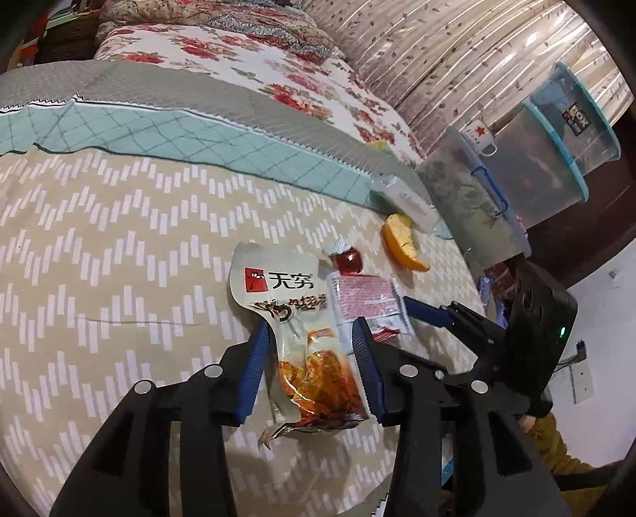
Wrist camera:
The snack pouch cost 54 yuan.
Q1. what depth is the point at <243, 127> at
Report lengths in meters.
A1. 0.24

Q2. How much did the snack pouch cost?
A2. 54 yuan

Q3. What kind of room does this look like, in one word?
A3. Bedroom

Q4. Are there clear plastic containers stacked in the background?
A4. Yes, there are.

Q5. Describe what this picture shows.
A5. Black and blue gripper jaws reach toward a snack pouch, small wrappers and a piece of orange peel on a patterned tablecloth, with a bed and stacked plastic bins behind.

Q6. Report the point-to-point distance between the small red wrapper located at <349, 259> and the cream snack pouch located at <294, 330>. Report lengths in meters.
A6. 0.09

